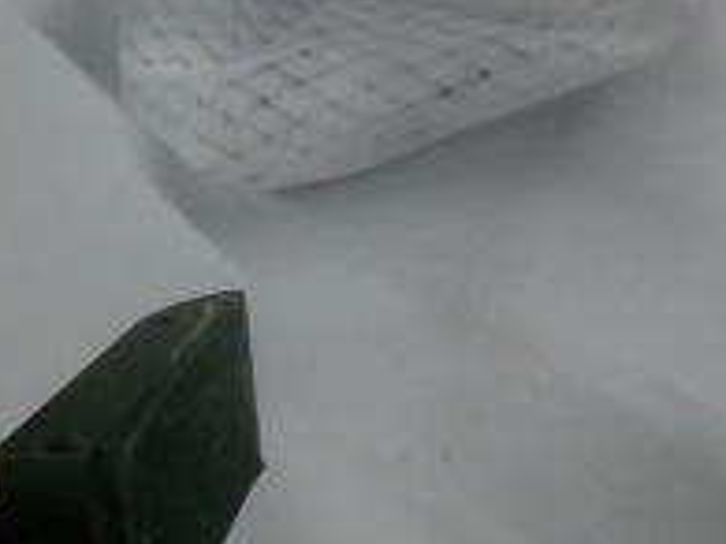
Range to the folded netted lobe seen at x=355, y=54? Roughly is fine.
Somewhere near 14 cm.
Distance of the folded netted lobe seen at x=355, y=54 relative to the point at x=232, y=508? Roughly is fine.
8 cm
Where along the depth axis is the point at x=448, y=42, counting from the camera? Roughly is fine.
It's 14 cm away.
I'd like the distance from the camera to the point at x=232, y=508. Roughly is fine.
10 cm, roughly.
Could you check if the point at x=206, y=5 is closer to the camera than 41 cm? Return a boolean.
true
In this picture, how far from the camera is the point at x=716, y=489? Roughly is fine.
The depth is 12 cm.
